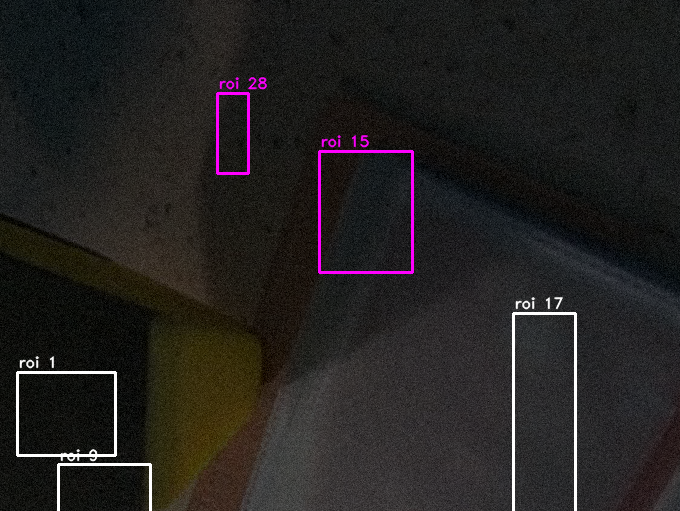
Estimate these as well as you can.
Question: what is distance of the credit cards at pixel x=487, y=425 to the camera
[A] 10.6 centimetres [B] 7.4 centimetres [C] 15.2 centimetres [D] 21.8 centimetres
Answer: C

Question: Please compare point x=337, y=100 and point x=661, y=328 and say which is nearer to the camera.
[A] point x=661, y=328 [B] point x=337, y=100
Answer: A

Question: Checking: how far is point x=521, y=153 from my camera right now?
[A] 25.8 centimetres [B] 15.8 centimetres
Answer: B

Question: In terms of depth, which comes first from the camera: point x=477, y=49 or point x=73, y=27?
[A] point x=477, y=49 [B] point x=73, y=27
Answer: A

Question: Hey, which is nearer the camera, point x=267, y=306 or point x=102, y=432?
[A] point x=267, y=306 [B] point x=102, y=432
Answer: B

